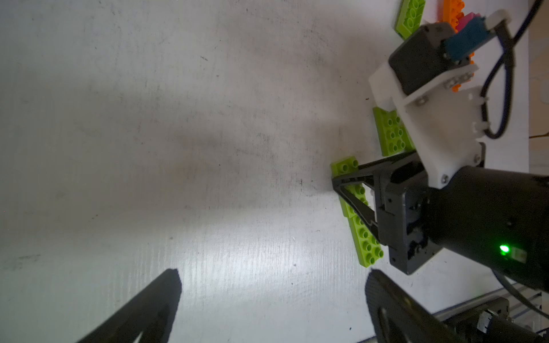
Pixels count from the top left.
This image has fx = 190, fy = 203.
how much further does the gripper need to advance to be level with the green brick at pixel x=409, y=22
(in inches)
Roughly 10.6in
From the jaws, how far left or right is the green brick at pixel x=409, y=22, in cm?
Right by 19.3cm
